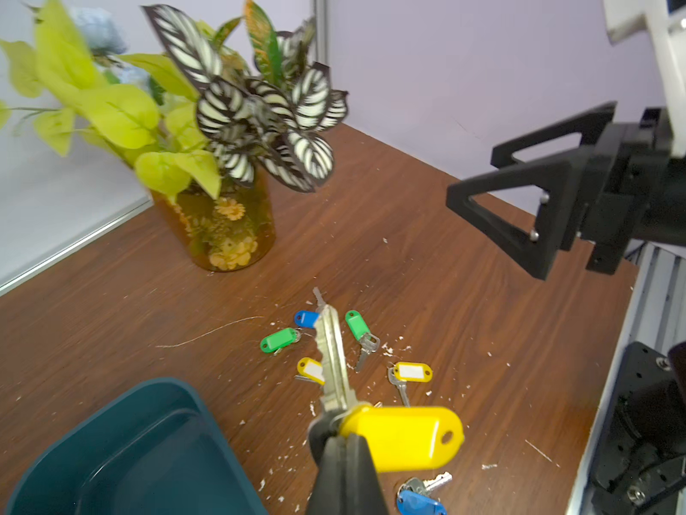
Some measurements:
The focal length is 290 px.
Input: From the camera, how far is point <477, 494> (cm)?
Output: Its depth is about 28.7 centimeters.
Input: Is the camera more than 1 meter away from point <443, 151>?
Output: no
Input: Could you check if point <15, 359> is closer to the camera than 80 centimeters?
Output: yes
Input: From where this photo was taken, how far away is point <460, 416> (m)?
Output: 0.331 meters.
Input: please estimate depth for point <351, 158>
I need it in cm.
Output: Point <351, 158> sits about 61.7 centimeters away.
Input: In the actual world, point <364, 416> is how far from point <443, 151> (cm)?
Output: Estimated: 67.6 centimeters.
